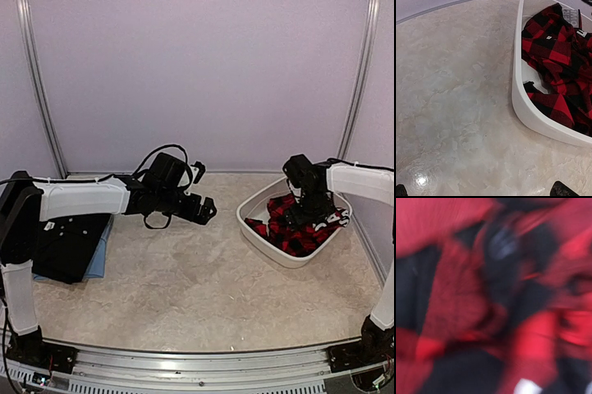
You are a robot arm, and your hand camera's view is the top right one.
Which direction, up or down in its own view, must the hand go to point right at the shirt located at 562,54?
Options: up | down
up

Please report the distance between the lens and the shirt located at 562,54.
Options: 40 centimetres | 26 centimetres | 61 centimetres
26 centimetres

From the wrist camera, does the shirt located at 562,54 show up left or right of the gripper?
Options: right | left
right

